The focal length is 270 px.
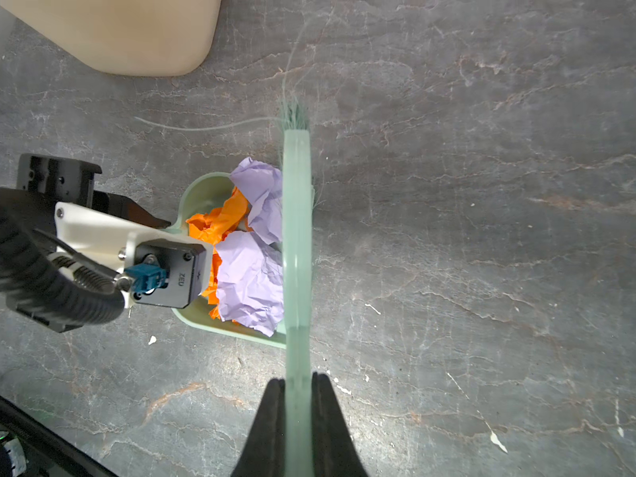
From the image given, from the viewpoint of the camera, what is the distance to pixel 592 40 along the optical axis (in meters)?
0.248

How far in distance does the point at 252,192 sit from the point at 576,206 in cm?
27.0

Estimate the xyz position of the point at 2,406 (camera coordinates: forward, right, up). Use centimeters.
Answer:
(28.7, -37.6, -18.8)

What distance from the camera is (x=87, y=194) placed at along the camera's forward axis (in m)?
0.156

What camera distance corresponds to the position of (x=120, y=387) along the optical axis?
0.899 ft

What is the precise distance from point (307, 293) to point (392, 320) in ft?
0.611

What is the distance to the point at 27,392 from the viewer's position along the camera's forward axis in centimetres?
28.8

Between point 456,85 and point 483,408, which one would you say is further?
point 456,85

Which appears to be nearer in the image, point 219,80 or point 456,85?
point 456,85

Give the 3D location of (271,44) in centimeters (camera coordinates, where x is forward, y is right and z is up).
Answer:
(28.7, -5.2, 19.8)

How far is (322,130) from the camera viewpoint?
0.271 metres

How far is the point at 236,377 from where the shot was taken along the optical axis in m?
0.259

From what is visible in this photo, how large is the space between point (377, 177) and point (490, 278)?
12.6 centimetres

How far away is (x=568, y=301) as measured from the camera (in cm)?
23.3

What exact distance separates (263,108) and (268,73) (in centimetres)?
3.8

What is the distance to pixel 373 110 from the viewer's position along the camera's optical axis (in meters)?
0.266

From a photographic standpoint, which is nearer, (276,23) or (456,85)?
(456,85)
